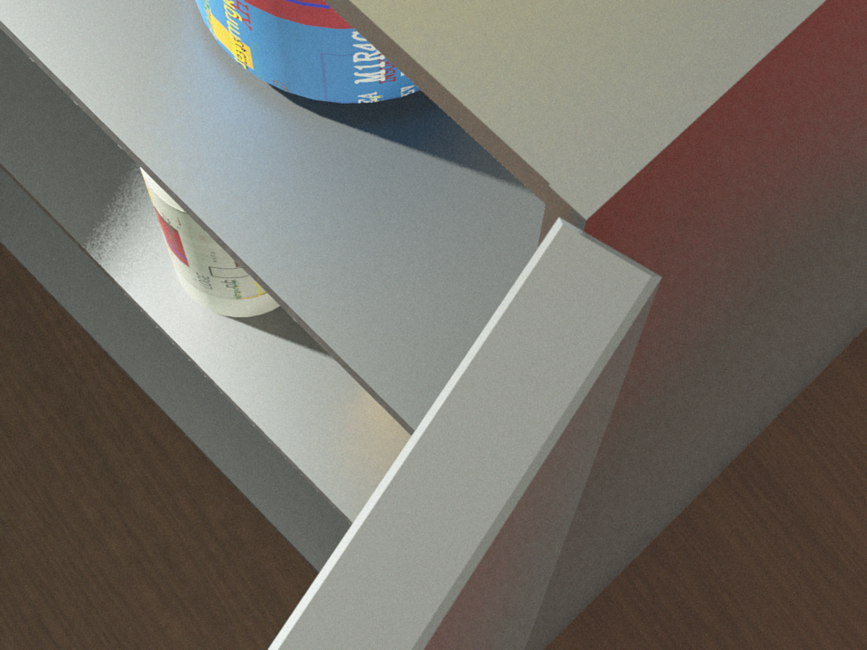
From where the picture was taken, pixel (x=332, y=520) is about 65.6 centimetres away.
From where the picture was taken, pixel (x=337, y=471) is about 50.5 centimetres away.
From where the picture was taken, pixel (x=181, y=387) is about 67.4 centimetres away.
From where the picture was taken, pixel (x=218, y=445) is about 66.6 centimetres away.
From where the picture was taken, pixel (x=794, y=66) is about 22.4 centimetres away.
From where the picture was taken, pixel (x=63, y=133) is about 54.2 centimetres away.
